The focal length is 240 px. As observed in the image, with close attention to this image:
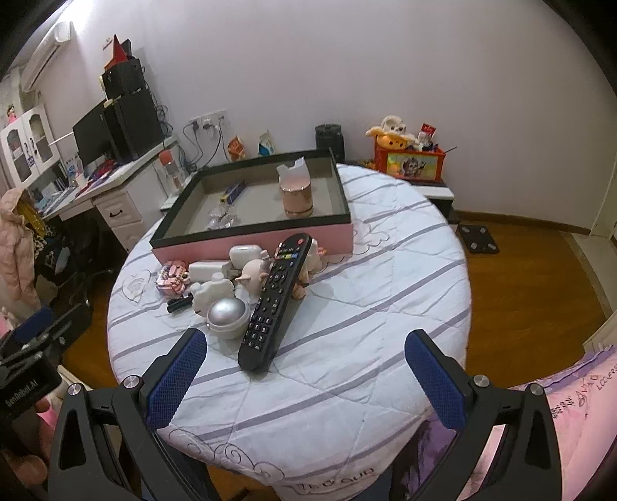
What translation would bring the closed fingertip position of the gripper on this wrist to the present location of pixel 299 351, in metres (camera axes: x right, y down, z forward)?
(-0.006, 0.047, 0.088)

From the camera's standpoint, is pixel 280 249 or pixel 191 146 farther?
pixel 191 146

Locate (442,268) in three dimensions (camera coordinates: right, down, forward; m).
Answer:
(0.171, 0.006, 0.260)

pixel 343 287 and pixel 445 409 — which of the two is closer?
pixel 445 409

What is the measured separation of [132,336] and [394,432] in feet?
1.048

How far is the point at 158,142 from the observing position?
1.021 meters

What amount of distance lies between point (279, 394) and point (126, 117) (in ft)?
4.345

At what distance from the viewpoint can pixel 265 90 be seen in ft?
3.131

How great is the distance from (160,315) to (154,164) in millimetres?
1117

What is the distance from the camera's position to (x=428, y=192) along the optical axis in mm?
925

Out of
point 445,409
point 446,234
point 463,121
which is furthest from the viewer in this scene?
point 463,121

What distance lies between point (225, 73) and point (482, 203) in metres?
1.745

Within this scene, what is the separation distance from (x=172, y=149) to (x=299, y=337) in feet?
4.570

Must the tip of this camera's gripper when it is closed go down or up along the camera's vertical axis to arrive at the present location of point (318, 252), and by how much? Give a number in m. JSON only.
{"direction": "up", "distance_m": 0.050}

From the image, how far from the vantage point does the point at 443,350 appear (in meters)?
0.194

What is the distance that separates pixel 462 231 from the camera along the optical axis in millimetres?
1273

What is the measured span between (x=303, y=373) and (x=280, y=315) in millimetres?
59

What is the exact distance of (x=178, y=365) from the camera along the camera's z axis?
7.9 cm

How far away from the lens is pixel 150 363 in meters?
0.217

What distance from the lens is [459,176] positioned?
3.773ft

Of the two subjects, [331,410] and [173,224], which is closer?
[331,410]

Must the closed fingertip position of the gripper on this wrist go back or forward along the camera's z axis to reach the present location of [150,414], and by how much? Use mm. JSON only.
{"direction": "back", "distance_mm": 75}

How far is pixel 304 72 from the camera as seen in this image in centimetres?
87.4

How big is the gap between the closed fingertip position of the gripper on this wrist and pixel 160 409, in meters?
0.087

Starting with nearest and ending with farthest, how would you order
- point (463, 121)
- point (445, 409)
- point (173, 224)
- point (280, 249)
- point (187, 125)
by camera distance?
1. point (445, 409)
2. point (280, 249)
3. point (173, 224)
4. point (463, 121)
5. point (187, 125)

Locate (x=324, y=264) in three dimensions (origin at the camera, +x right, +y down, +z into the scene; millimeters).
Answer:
(24, 0, 293)

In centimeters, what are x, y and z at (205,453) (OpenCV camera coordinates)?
(-9.1, 17.4, 15.4)
